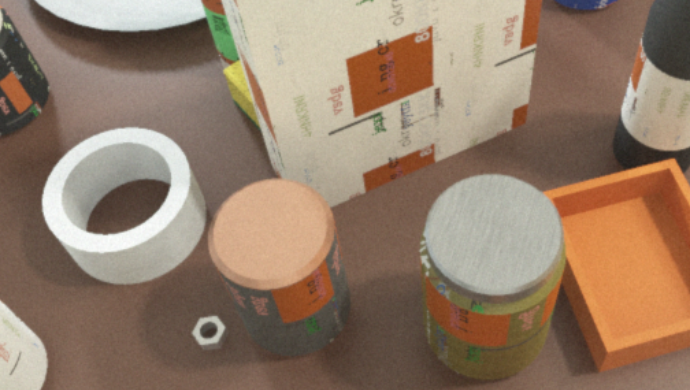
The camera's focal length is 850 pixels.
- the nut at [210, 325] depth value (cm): 58.2
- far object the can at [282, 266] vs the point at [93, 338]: point at [93, 338]
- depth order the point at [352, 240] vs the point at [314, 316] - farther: point at [352, 240]
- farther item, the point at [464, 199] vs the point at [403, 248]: point at [403, 248]
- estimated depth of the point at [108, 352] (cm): 58.5
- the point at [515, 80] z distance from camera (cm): 59.7
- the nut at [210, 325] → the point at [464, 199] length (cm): 21.0
